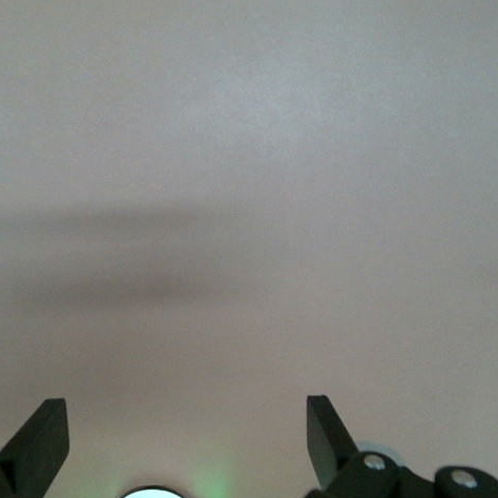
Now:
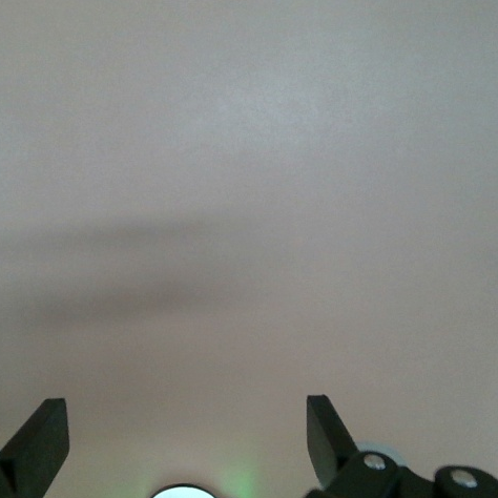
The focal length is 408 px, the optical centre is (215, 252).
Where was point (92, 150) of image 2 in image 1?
[78, 132]
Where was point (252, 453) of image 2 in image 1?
[228, 458]
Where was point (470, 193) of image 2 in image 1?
[470, 204]
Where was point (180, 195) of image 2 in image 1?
[168, 186]
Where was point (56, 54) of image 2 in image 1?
[43, 25]
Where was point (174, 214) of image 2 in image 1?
[162, 206]
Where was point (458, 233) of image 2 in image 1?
[455, 244]
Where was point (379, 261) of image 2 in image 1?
[372, 268]
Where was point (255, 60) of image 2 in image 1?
[257, 47]
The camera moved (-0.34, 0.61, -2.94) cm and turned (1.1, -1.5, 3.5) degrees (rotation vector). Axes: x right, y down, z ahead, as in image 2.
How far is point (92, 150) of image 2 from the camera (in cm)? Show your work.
In image 1: (78, 132)
Lens distortion: small
With the camera's turn undone = (78, 132) rotated by (-1.1, 1.5, -3.5) degrees = (84, 150)
Shift in x = 84 − 92 = -8 px, too small to triangulate
Depth by eye ≈ 56.0 cm
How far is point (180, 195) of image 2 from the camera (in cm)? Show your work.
In image 1: (168, 186)
Lens distortion: small
With the camera's turn undone = (168, 186) rotated by (-1.1, 1.5, -3.5) degrees = (175, 197)
Shift in x = 175 − 180 = -5 px, too small to triangulate
Depth by eye ≈ 57.4 cm
